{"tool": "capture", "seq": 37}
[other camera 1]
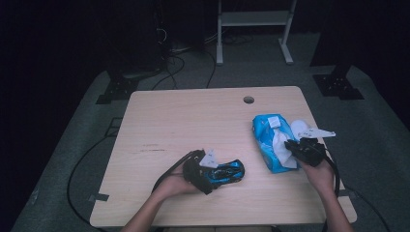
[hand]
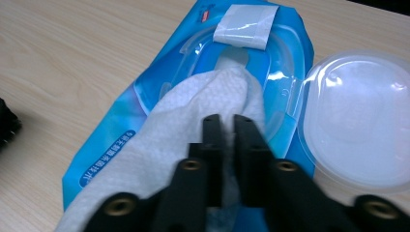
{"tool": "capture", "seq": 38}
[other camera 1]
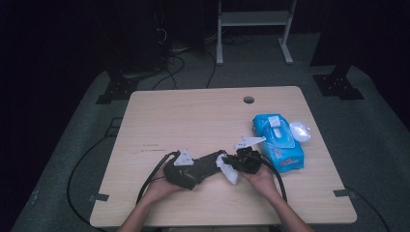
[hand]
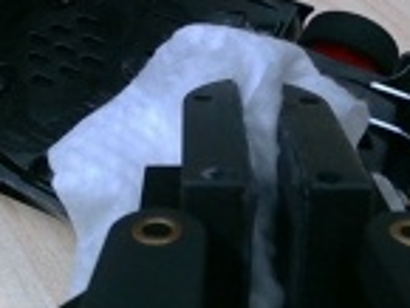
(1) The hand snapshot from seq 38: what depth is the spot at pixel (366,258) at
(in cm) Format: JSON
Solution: {"result_cm": 6.9}
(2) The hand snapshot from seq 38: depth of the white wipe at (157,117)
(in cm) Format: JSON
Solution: {"result_cm": 9.3}
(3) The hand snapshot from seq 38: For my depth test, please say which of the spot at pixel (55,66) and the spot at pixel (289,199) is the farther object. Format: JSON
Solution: {"result": "spot at pixel (55,66)"}
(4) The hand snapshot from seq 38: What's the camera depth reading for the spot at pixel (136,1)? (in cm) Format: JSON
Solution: {"result_cm": 14.6}
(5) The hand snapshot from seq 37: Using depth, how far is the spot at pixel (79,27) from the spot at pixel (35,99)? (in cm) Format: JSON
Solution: {"result_cm": 12.0}
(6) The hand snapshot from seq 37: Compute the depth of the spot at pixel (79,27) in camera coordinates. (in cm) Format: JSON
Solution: {"result_cm": 27.0}
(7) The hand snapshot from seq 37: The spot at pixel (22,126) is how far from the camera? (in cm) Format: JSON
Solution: {"result_cm": 18.3}
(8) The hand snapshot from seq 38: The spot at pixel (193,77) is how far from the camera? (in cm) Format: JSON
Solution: {"result_cm": 9.4}
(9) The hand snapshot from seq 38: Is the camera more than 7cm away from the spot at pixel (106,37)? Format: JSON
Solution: {"result": true}
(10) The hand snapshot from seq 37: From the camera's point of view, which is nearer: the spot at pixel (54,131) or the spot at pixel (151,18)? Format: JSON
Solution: {"result": "spot at pixel (54,131)"}
